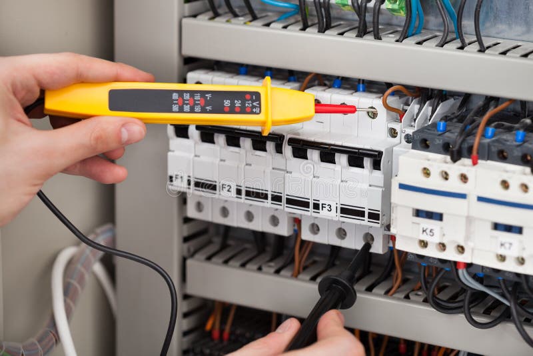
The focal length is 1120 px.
Measured in 3D, the distance from point column 2, row 79 to the voltage tester at column 191, row 103 is 11.5 cm.
By my estimate, the voltage tester is 67.4 cm from the camera.
The estimated depth of point column 2, row 79 from the camera is 67.4 cm.
Between point column 447, row 173 and point column 197, row 245, the greater distance from the camera belongs to point column 197, row 245.
Seen from the camera, point column 293, row 178 lies at a depth of 72.4 cm.
